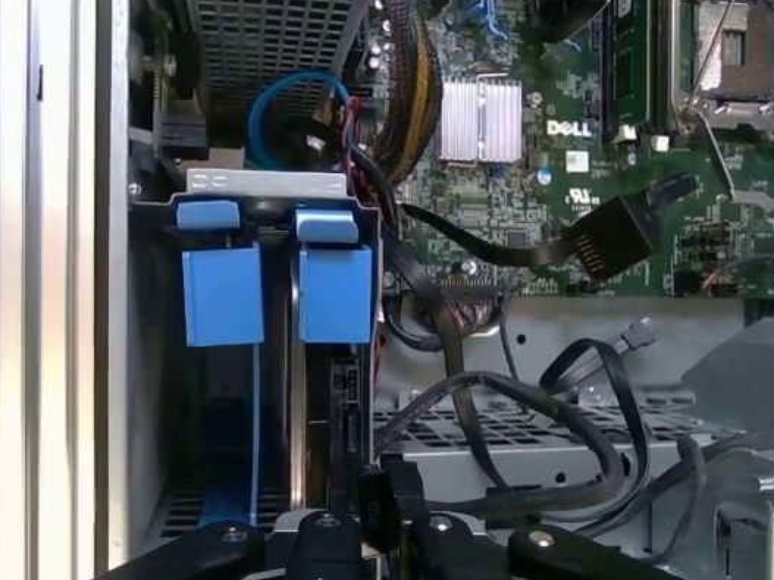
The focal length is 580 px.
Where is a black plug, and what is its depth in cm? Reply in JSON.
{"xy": [614, 237], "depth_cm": 28.6}
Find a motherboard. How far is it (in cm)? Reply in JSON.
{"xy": [602, 112], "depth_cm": 31.6}
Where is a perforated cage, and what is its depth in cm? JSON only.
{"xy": [266, 27], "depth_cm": 17.8}
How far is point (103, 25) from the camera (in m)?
0.142
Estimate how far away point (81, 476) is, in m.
0.304
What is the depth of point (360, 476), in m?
0.156
